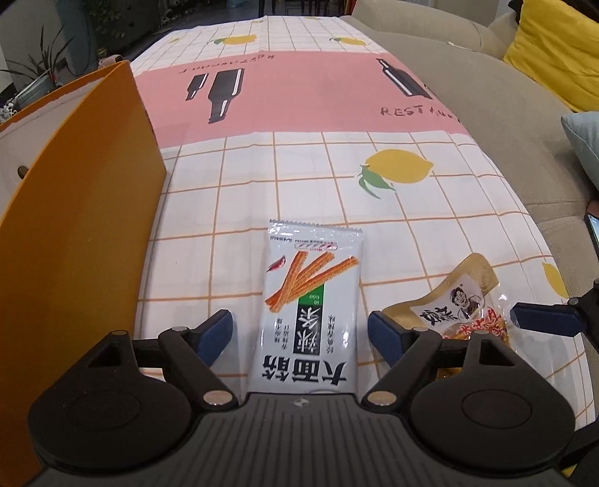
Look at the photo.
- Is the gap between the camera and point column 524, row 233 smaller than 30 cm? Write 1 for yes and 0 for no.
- 1
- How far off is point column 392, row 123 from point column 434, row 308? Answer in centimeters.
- 21.4 cm
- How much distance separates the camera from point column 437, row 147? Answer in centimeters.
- 25.0 cm
